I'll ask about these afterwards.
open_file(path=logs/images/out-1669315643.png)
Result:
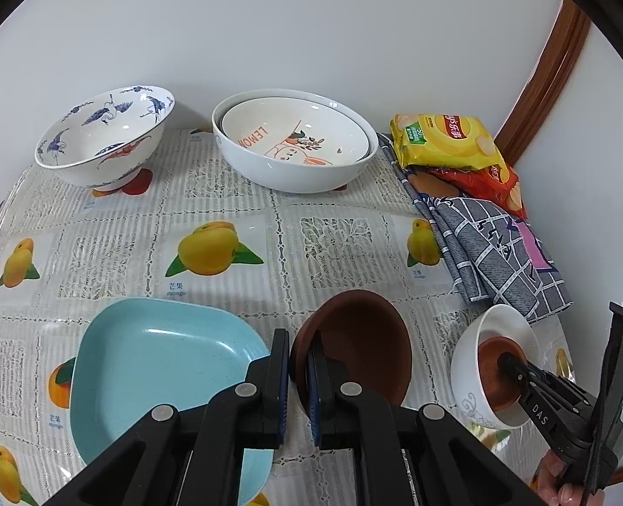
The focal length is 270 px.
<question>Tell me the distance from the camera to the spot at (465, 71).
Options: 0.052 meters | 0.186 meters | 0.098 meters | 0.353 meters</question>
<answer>0.353 meters</answer>
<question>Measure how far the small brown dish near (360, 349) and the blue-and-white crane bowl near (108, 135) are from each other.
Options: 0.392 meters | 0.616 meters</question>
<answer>0.392 meters</answer>
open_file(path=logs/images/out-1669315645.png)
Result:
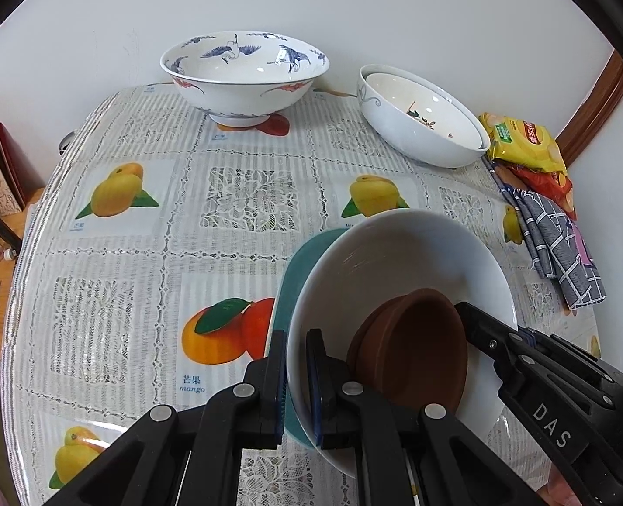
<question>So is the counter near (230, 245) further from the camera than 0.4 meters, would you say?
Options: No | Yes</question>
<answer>No</answer>
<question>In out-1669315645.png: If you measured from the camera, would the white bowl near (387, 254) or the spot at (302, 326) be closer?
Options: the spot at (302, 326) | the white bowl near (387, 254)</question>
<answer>the spot at (302, 326)</answer>
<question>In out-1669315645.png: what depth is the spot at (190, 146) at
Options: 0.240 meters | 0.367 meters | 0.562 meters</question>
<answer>0.240 meters</answer>
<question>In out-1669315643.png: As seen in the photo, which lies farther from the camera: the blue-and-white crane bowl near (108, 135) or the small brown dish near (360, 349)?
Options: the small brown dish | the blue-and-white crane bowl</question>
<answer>the blue-and-white crane bowl</answer>
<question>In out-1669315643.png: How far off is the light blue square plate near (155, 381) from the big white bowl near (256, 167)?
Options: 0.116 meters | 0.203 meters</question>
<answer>0.203 meters</answer>
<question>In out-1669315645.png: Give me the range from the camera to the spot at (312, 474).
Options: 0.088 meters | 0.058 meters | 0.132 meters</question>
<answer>0.132 meters</answer>
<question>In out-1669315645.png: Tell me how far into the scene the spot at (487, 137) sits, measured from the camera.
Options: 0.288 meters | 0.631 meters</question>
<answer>0.288 meters</answer>
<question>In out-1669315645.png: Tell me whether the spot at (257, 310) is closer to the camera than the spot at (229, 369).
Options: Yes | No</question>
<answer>No</answer>
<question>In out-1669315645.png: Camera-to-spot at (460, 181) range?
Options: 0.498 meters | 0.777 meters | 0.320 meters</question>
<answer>0.320 meters</answer>
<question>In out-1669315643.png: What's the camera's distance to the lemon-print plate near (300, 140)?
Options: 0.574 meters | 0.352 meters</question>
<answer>0.352 meters</answer>
